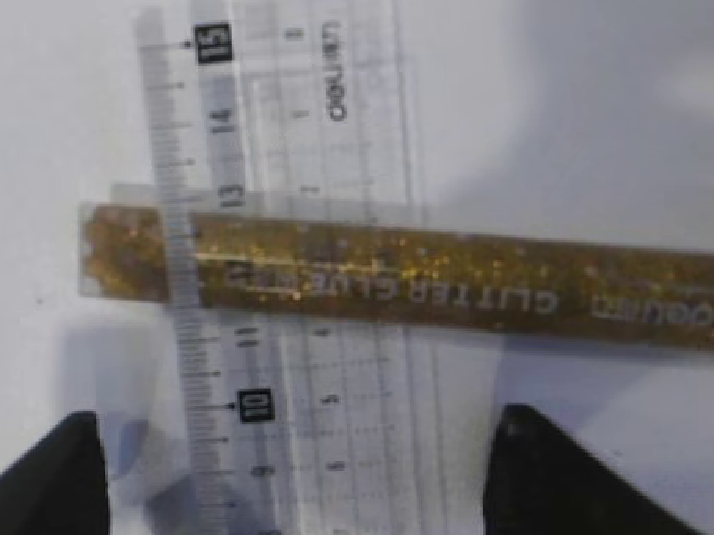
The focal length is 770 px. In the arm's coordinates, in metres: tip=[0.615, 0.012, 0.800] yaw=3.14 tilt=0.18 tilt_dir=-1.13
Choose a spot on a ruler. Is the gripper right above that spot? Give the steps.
Ruler: pixel (276, 101)
Where the gripper would land: (292, 430)
Gap right in the image ≈ -0.002 m
Gap up in the image ≈ 0.051 m
Image right, in the arm's axes = (cos(yaw), sin(yaw)) = (cos(3.14), sin(3.14)) = (-1.000, 0.002)
Image up, in the arm's axes = (-sin(yaw), cos(yaw)) = (-0.002, -1.000)
Move = gap right × image right + gap up × image up = -0.002 × (-1.000, 0.002) + 0.051 × (-0.002, -1.000) = (0.002, -0.051) m
New position = tip + move = (0.615, 0.012) + (0.002, -0.051) = (0.617, -0.039) m
Distance to move = √(0.002² + (-0.051)²) = 0.051 m
Lined up (within 0.02 m)? 0.051 ≥ 0.02, so no
